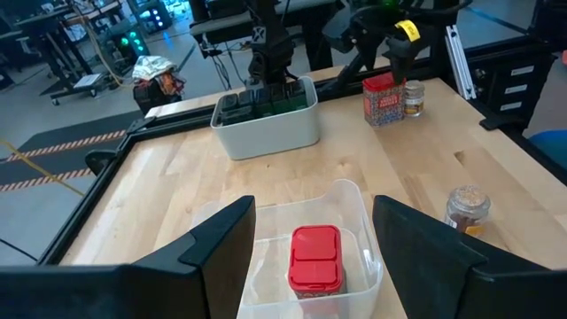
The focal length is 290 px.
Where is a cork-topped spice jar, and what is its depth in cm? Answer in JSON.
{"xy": [466, 208], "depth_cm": 30.8}
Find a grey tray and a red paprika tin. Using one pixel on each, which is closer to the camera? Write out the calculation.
Grey tray: pixel (268, 128), depth ≈ 50.2 cm
Red paprika tin: pixel (316, 260), depth ≈ 25.9 cm
Comparison: 25.9 < 50.2
Closer to the camera: red paprika tin
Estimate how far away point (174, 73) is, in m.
2.775
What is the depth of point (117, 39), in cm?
431.1
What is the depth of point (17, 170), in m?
2.640
